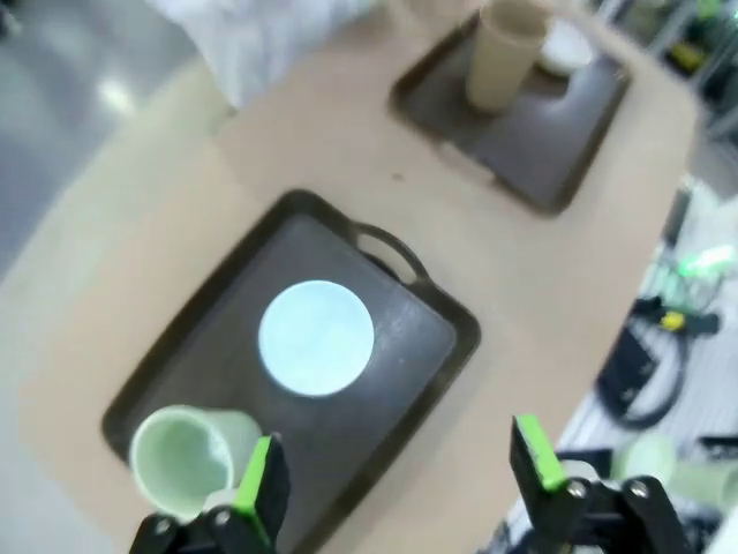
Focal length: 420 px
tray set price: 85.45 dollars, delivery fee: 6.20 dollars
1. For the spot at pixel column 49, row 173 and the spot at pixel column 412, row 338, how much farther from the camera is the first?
891 millimeters
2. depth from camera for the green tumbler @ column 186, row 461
358 millimeters
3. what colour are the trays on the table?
dark brown
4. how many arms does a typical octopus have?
eight arms
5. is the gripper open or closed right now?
the gripper is open.
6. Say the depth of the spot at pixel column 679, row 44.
1510 millimeters
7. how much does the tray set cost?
85.45 dollars
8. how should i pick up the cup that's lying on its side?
gently, gripping it by the rim
